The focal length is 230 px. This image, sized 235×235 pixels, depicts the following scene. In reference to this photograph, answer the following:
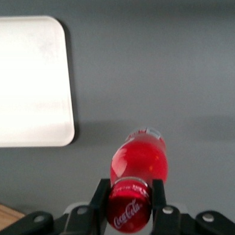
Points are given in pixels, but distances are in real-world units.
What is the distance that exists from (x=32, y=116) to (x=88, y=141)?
4.97 inches

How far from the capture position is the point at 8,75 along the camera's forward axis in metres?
0.49

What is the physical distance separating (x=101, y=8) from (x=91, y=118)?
0.717 ft

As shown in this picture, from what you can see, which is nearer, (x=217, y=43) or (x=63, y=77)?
(x=217, y=43)

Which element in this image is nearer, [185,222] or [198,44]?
[185,222]

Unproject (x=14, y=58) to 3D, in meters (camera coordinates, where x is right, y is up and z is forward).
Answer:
(-0.203, 0.117, 0.482)

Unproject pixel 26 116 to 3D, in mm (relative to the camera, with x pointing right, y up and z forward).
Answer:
(-190, 3, 513)

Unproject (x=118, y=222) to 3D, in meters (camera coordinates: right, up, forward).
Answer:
(0.001, -0.059, 0.132)

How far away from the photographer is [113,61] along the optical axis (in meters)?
0.47

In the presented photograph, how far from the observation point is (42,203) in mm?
572

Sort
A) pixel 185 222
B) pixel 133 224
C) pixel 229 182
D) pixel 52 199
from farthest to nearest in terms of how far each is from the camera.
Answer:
pixel 52 199 > pixel 229 182 > pixel 133 224 > pixel 185 222

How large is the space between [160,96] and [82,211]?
1.270 ft

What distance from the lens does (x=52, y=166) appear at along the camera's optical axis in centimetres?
54.2

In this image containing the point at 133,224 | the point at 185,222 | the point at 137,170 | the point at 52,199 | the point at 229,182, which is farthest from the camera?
the point at 52,199

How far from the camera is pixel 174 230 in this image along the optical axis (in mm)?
89

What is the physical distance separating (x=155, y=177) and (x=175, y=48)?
1.115 feet

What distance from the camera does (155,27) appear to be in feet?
1.44

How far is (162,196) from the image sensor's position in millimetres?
124

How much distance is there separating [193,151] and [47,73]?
0.35 metres

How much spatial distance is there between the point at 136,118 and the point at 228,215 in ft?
1.08

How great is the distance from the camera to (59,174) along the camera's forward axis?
1.792ft

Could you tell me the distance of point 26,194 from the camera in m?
0.57
